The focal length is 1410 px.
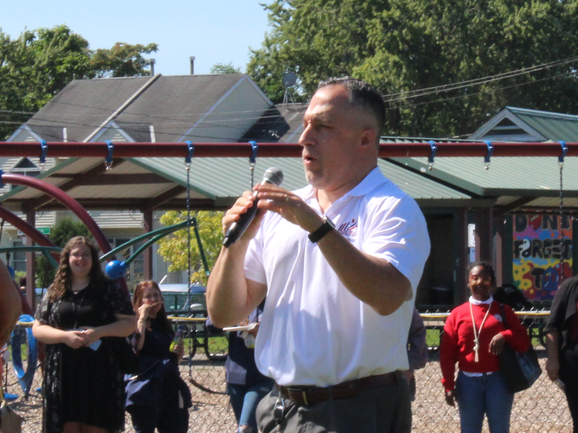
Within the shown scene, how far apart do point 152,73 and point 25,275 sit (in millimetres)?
37542

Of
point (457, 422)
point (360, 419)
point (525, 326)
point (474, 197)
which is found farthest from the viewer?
point (474, 197)

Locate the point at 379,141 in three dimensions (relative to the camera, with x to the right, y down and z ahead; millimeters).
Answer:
(276, -231, 4293)

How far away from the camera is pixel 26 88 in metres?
74.1

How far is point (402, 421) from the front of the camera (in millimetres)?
4042

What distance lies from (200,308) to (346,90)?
72.2ft

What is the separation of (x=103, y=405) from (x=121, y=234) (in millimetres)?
48148

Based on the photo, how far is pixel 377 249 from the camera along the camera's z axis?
3976mm

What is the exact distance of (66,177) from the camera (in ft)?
76.8

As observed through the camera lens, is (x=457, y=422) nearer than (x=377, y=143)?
No

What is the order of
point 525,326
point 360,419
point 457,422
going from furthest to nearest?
point 457,422 → point 525,326 → point 360,419

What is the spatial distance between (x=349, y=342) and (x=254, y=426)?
5.45m

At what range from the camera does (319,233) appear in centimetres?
373

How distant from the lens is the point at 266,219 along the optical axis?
4.37 metres

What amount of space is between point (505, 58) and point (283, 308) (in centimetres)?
6074

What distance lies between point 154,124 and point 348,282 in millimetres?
58939

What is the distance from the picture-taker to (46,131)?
2579 inches

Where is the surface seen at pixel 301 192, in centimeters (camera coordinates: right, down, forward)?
(4, -8, 459)

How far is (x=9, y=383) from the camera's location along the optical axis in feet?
64.4

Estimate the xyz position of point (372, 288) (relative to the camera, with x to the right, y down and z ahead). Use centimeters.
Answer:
(22, 19, 381)

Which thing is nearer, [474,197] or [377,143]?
[377,143]

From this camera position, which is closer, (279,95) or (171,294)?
(171,294)

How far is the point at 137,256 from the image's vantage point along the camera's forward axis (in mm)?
19491
